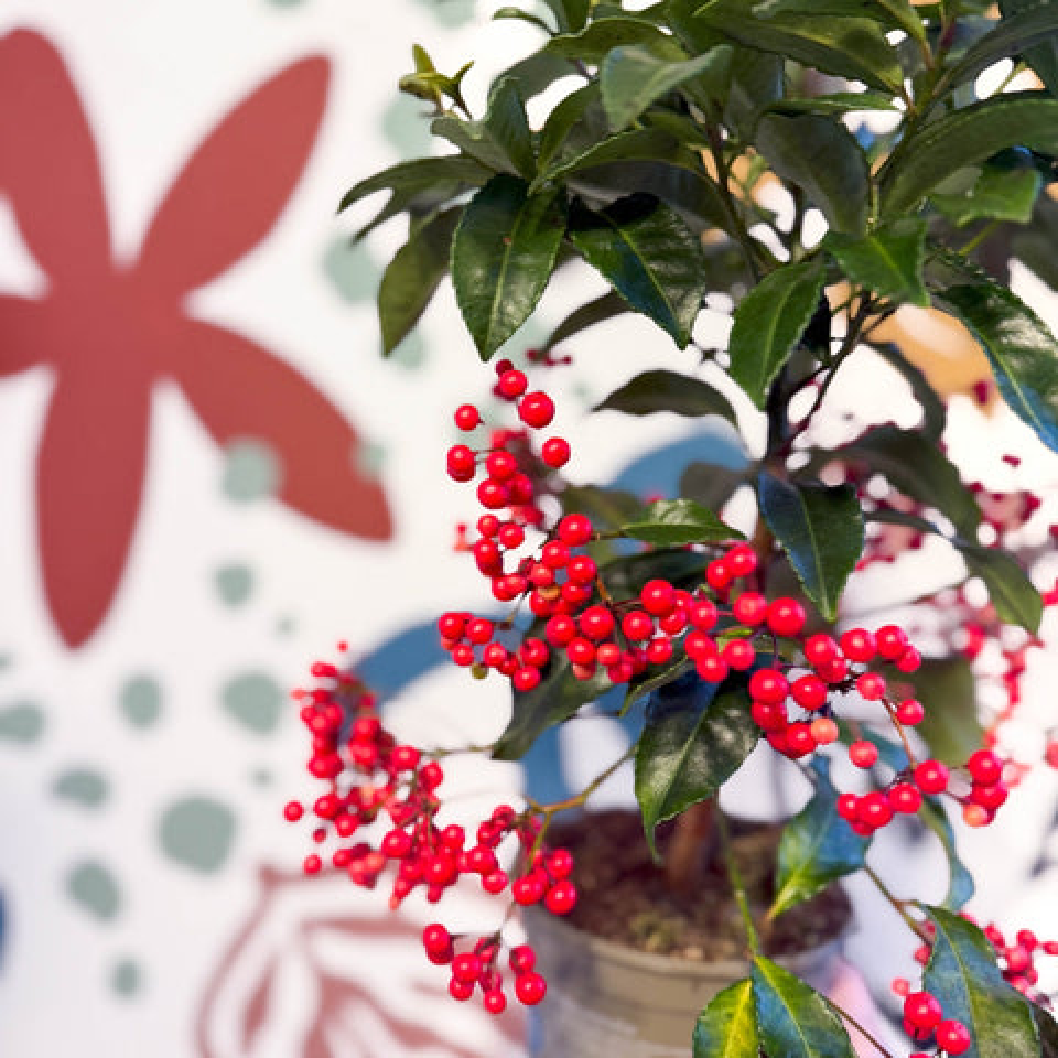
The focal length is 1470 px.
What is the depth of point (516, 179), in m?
0.566
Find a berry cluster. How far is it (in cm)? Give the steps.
Position in the image: (682, 627)
Opposite edges: (448, 463), (1003, 799)
Span in the image = √((1003 − 448)² + (799 − 463)²) = 649 px
Actual span ≈ 24.8 cm
Depth = focal length × actual span / span in the image = 1470 × 24.8 / 649 = 56.2 cm
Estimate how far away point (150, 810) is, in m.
0.940
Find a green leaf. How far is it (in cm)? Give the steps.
Position in the image: (503, 258)
Opposite edges: (481, 358), (523, 181)
Span in the image = √((523 − 481)² + (358 − 181)²) = 182 px
Actual span ≈ 6.8 cm
Depth = focal length × actual span / span in the image = 1470 × 6.8 / 182 = 54.9 cm
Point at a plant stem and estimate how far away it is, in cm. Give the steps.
Position in the image: (737, 884)
Opposite edges: (717, 810), (757, 955)
Span in the image = √((757 − 717)² + (955 − 810)²) = 150 px
Actual span ≈ 6.2 cm
Depth = focal length × actual span / span in the image = 1470 × 6.2 / 150 = 60.8 cm
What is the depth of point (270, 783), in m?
0.930
